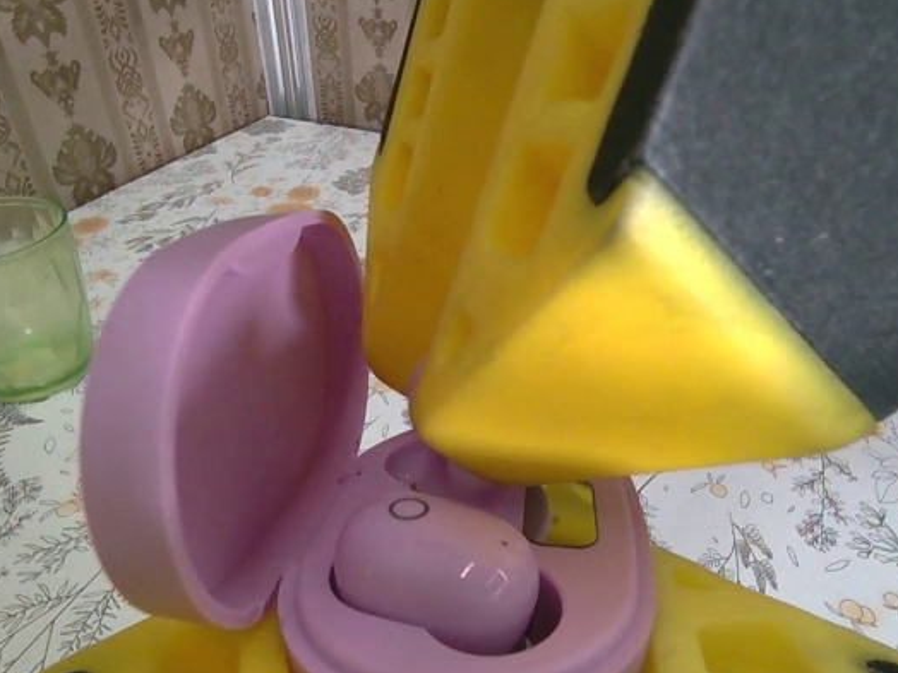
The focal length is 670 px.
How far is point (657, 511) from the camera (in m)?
0.314
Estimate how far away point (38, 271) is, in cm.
32.9
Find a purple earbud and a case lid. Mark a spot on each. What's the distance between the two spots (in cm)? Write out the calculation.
Purple earbud: at (441, 565), depth ≈ 6.3 cm
Case lid: at (249, 471), depth ≈ 7.5 cm
Gap across the image ≈ 2.3 cm
Depth gap = 7.5 - 6.3 = 1.2 cm
Total distance = sqrt(gap across the image^2 + depth gap^2) = sqrt(2.3^2 + 1.2^2) = 2.6 cm
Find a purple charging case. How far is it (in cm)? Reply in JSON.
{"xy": [220, 511], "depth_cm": 6.8}
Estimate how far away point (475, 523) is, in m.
0.067
